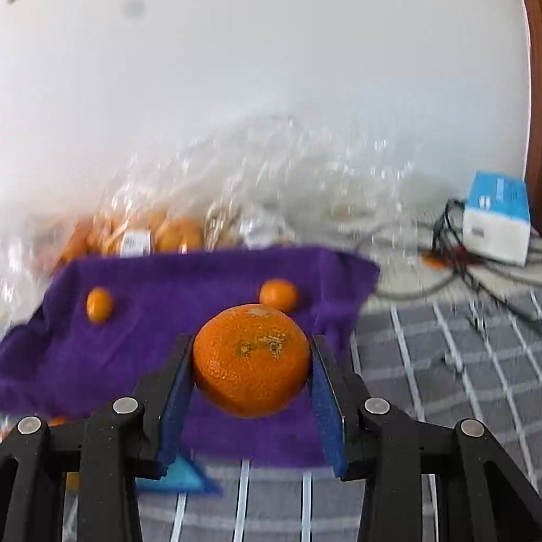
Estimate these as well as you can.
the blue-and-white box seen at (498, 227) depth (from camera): 29.5 cm
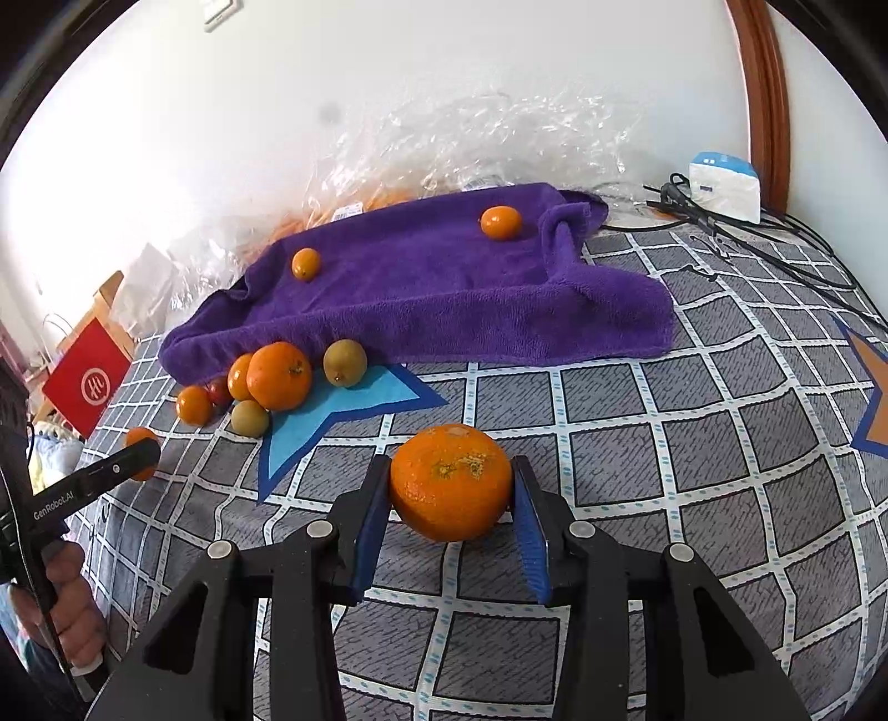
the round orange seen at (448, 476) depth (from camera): 9.7 cm
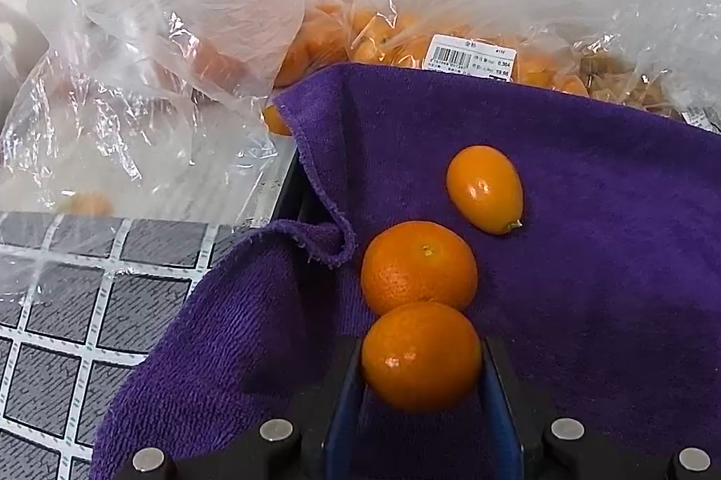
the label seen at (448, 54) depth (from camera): 26.2 cm
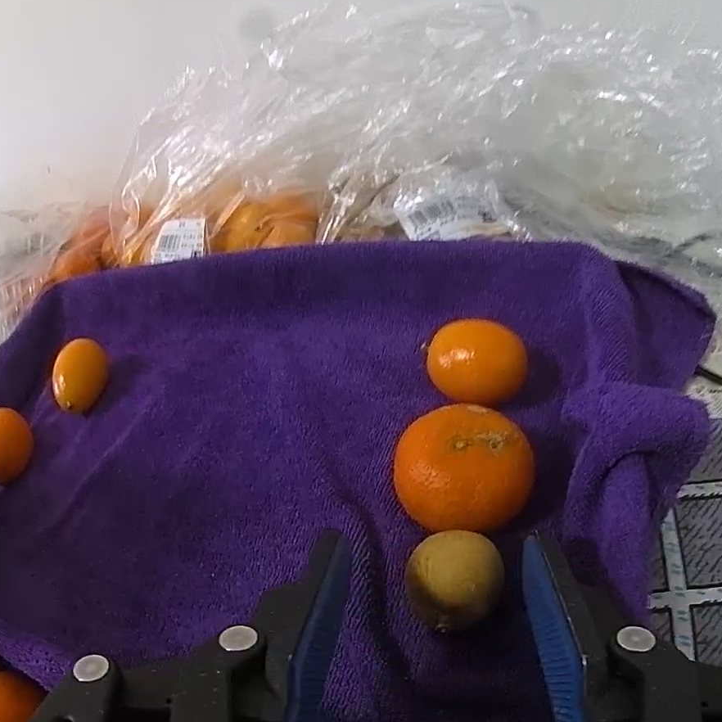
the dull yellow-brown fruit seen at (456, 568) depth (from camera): 12.0 cm
